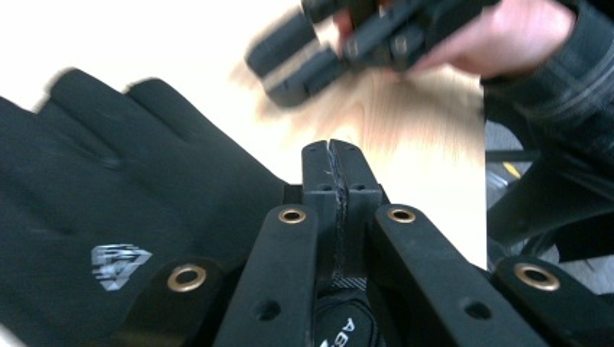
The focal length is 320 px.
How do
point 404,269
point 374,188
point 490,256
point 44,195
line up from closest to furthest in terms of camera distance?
point 404,269 < point 374,188 < point 44,195 < point 490,256

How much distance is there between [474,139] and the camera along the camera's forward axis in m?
0.270

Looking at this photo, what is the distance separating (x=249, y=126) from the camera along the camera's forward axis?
0.608 ft

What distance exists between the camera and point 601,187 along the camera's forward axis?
293 millimetres

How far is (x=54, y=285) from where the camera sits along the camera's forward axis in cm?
11.9

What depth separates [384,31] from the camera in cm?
14.1

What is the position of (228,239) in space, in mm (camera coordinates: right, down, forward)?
(-38, 32, 151)

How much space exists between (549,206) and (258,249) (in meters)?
0.421

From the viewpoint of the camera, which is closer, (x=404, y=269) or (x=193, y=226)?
(x=404, y=269)

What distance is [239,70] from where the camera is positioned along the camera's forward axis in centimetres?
20.5

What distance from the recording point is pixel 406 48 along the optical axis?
14.1cm

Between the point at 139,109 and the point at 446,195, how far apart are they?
0.201 m

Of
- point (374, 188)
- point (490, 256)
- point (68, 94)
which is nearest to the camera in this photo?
point (374, 188)

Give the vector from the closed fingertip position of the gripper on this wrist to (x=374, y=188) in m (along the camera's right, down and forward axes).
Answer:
(0.009, 0.002, -0.024)

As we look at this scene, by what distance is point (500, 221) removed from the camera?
418 millimetres

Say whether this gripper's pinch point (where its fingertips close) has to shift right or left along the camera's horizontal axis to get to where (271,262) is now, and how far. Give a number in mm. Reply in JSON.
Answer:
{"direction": "left", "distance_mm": 17}

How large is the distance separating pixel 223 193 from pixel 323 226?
0.086 m

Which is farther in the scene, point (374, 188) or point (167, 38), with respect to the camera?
point (167, 38)

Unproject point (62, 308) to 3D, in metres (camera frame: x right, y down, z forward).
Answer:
(-0.091, 0.050, 0.116)

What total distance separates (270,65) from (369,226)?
0.128 metres

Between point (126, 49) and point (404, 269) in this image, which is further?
point (126, 49)

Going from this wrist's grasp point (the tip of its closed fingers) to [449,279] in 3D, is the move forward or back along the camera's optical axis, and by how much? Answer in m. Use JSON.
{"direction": "back", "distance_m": 0.055}

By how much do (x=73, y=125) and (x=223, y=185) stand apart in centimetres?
7.7

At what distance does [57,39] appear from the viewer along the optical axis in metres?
0.165

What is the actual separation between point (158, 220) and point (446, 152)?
0.684ft

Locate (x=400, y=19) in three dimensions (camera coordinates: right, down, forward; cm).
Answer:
(4.2, -7.0, 14.2)

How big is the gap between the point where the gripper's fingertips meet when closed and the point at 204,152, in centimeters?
8.5
